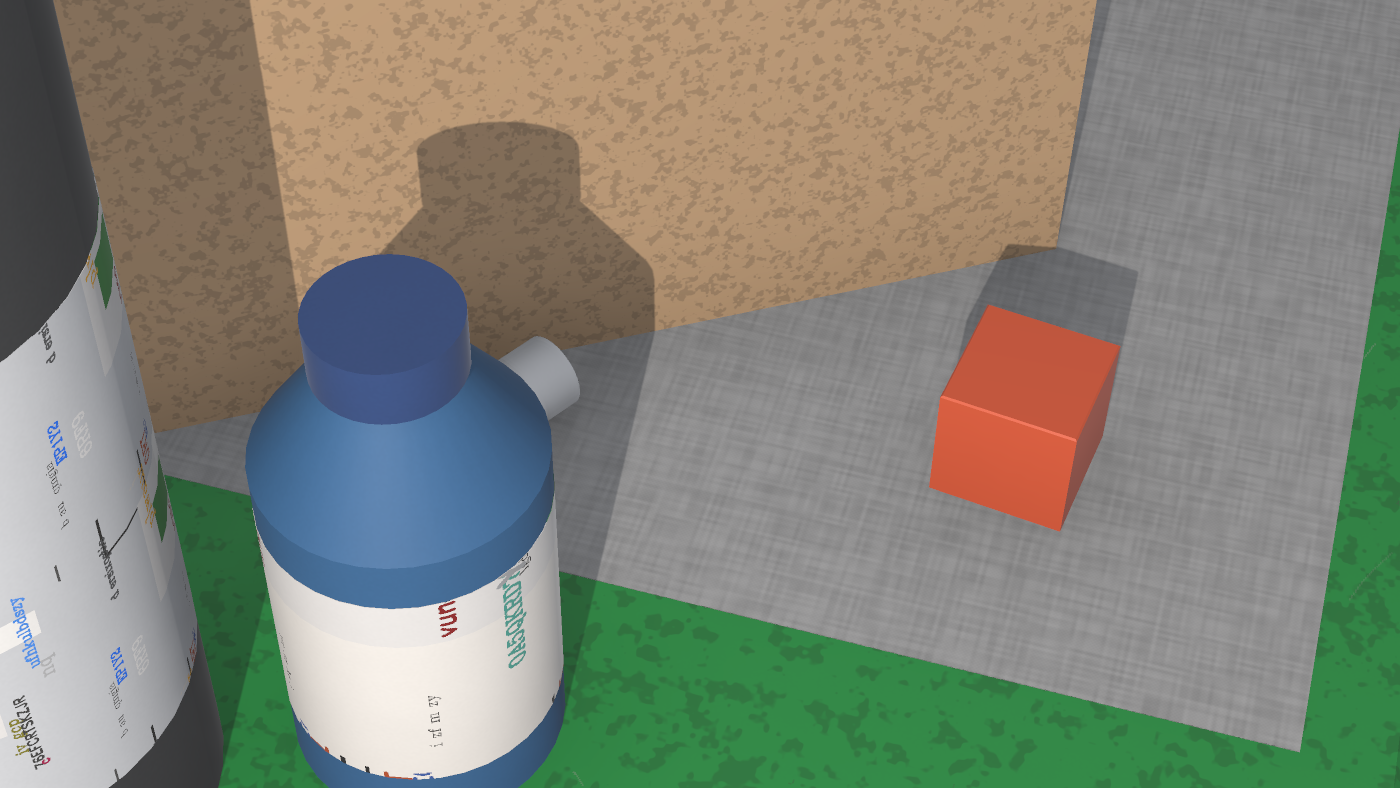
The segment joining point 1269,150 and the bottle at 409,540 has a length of 30.1cm.
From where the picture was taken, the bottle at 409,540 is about 44.4cm away.
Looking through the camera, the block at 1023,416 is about 54.1cm away.
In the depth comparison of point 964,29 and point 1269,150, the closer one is point 964,29.
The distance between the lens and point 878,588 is 54.8cm.
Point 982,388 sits 54.6cm from the camera.
